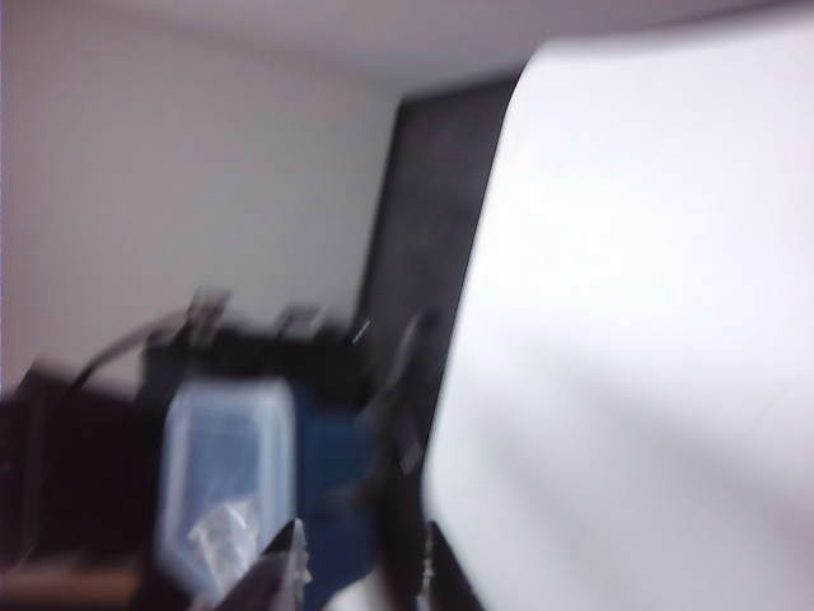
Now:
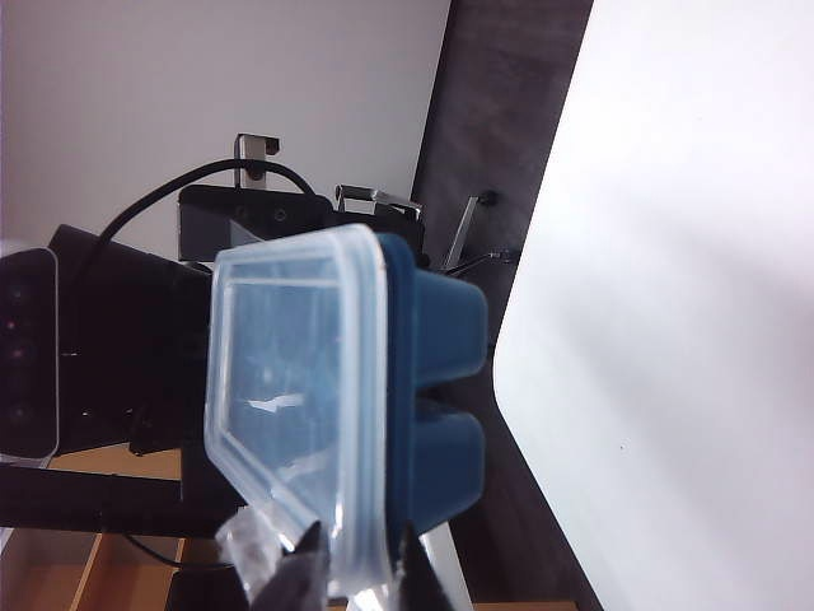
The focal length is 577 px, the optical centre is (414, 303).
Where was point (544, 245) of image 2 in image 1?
[466, 370]
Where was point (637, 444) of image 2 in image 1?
[545, 549]
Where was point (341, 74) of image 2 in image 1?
[287, 207]
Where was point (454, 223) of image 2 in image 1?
[394, 345]
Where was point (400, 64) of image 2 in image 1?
[342, 199]
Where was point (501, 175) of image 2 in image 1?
[437, 301]
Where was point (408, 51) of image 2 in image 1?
[351, 189]
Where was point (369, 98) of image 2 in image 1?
[313, 229]
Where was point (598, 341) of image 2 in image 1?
[511, 456]
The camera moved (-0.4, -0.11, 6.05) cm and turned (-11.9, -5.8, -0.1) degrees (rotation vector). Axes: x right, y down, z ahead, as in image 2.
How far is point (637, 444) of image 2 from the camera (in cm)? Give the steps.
Same point in image 1: (545, 549)
Lens distortion: small
With the camera's turn undone = (545, 549) rotated by (11.9, 5.8, 0.1) degrees = (597, 422)
Shift in x = 597 - 637 = -40 px
Pixels from centre = 597 - 414 = 183 px
Depth = (focal length * move right - pixels from centre * move ahead) / shift = (577 * (-0.4) - 183 * 6.05) / (-40) = (-230.8 - 1107.15) / (-40) = -1337.95 / (-40) = 33.4 cm
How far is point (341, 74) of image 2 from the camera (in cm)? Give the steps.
Same point in image 1: (287, 207)
Lens distortion: small
With the camera's turn undone = (287, 207) rotated by (11.9, 5.8, 0.1) degrees = (342, 80)
Shift in y = 80 - 74 = 6 px, too small to triangulate
Depth: about 244.1 cm
